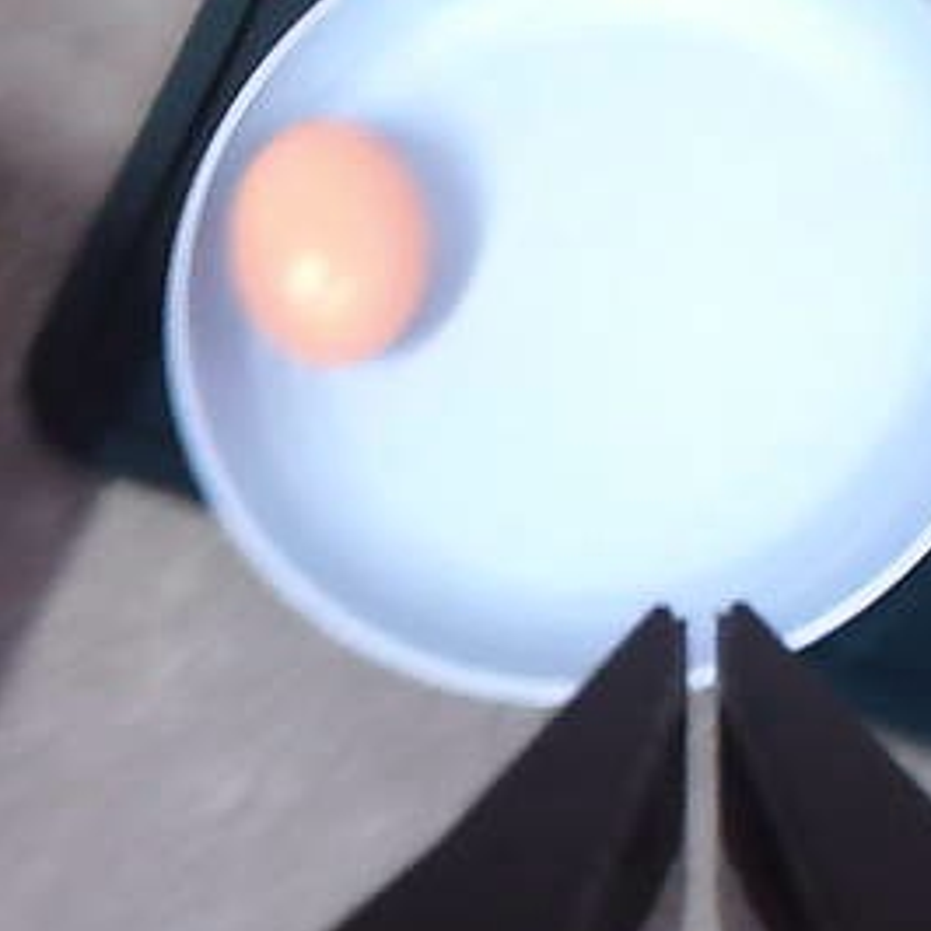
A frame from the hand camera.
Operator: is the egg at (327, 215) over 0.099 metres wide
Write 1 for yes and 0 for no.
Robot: 0
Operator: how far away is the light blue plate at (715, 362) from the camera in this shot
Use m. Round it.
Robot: Close to 0.37 metres.
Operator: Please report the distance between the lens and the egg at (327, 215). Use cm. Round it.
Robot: It's 35 centimetres away.
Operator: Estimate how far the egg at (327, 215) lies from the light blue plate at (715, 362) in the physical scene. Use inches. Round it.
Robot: The distance is about 4 inches.
